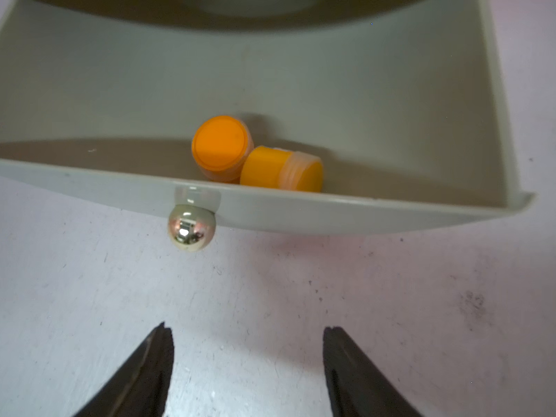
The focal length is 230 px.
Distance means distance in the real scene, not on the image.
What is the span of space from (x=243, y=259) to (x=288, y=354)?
2.50 inches

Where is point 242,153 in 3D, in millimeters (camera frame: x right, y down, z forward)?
(-19, -26, 118)

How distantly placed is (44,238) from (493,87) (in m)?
0.282

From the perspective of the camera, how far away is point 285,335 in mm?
153

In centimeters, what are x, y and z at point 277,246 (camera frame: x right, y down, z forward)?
(-0.2, 2.6, 16.8)

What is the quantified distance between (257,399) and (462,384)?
0.389 feet

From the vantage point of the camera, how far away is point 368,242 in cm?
16.8

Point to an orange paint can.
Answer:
(222, 146)

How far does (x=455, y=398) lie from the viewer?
145 millimetres

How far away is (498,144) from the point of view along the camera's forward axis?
78 millimetres

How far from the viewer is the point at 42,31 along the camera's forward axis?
107mm

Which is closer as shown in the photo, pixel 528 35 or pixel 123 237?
pixel 123 237

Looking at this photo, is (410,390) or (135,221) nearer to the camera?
(410,390)

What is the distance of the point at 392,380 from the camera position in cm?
14.7

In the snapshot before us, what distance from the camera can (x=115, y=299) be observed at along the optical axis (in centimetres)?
16.0

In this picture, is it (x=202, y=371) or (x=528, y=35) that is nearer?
(x=202, y=371)

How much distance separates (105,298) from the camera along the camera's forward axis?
16.0 cm
